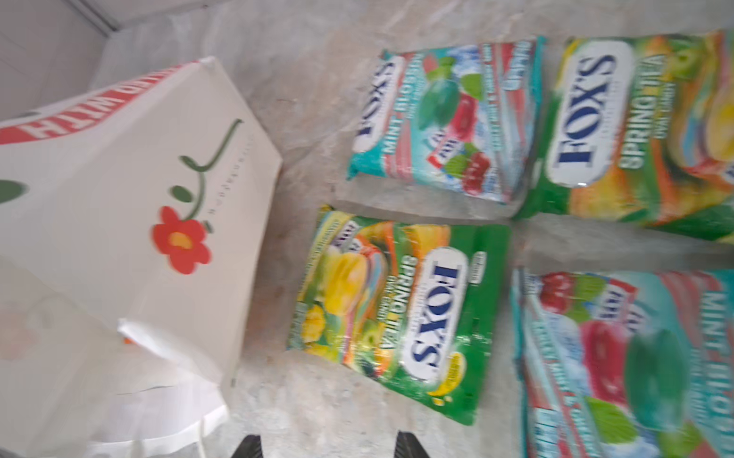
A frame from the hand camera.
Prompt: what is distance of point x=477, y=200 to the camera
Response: around 28.4 cm

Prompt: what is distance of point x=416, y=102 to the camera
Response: around 29.3 cm

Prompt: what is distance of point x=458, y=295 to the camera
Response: around 24.4 cm

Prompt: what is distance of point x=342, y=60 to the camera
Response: around 38.7 cm

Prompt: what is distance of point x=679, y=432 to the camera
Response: around 17.7 cm

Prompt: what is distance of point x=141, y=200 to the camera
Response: around 17.4 cm

